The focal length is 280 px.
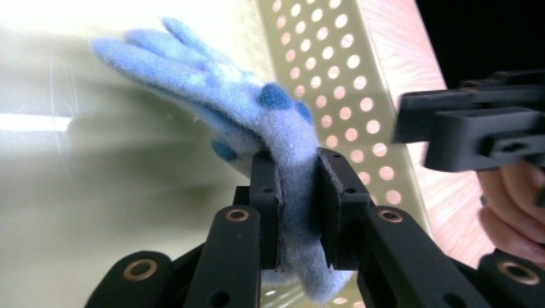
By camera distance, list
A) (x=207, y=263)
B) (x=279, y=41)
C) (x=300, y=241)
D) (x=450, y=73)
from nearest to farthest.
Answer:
(x=207, y=263) < (x=300, y=241) < (x=279, y=41) < (x=450, y=73)

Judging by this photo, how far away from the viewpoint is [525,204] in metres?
0.15

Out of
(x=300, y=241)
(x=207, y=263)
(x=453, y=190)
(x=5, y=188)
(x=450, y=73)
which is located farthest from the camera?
(x=450, y=73)

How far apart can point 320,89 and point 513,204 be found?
0.448 feet

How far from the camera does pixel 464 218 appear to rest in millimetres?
454

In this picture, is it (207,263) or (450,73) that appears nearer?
(207,263)

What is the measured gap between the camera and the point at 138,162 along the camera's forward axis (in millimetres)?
147

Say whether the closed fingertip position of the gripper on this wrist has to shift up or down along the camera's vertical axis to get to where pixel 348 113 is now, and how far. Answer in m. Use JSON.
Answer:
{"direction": "up", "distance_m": 0.035}

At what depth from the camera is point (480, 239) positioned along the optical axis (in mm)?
477

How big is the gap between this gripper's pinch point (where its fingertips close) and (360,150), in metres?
0.09

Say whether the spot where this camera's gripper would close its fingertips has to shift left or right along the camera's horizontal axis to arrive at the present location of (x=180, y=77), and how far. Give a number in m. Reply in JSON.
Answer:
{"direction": "left", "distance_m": 0.037}

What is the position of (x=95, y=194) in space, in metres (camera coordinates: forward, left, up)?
(0.131, 0.083, -0.019)

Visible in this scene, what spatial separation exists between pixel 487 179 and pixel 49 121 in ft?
0.80

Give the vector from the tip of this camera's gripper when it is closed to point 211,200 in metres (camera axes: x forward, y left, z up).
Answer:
(0.055, 0.047, -0.021)

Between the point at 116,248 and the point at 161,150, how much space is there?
0.177 ft

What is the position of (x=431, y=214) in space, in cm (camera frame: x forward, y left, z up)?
(37.2, -21.3, -8.2)

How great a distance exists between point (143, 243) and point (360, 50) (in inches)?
6.68

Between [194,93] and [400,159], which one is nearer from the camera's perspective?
[194,93]

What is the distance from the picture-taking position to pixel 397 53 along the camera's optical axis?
45.4 centimetres

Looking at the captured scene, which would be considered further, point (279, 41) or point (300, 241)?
point (279, 41)

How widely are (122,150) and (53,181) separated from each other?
3.2 centimetres

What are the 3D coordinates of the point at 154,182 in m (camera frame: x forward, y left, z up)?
(0.150, 0.063, -0.015)

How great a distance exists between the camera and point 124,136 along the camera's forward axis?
0.14m

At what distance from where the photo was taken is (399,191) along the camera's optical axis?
0.17m

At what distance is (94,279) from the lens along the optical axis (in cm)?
12.3

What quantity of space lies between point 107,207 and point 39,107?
5.4cm

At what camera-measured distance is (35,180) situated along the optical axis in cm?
11.8
